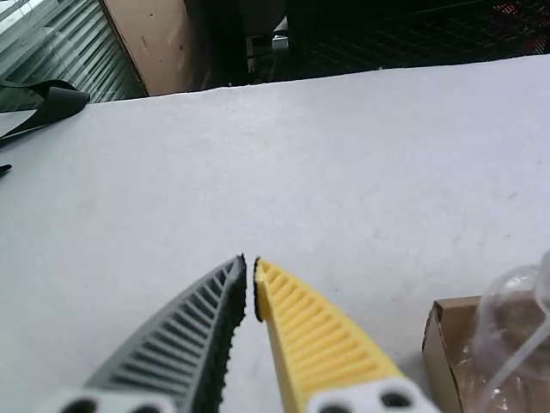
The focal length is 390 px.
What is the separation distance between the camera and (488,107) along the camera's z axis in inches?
13.45

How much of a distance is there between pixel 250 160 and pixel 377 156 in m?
0.113

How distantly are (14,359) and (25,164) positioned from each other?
0.258 meters

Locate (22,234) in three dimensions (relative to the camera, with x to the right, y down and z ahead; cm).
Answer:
(-22.6, 2.3, 35.1)

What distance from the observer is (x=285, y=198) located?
312 mm

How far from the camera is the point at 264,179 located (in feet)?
1.098

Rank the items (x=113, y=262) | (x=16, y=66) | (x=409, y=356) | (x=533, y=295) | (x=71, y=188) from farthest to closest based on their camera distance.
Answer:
(x=16, y=66)
(x=71, y=188)
(x=113, y=262)
(x=409, y=356)
(x=533, y=295)

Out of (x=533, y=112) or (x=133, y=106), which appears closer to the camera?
(x=533, y=112)

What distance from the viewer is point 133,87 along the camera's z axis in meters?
1.075

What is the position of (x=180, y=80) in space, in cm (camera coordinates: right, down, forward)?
(-30.3, -42.3, 128.2)

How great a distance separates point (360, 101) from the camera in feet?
1.281

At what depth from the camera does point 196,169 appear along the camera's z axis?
364mm

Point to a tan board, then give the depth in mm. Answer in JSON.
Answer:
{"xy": [158, 43], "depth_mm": 1136}

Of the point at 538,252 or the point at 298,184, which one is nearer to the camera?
the point at 538,252

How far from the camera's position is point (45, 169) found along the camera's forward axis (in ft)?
1.393

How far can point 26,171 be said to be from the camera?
0.429 metres

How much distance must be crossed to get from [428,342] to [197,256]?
0.167 meters

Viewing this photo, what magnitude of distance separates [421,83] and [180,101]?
0.274 meters
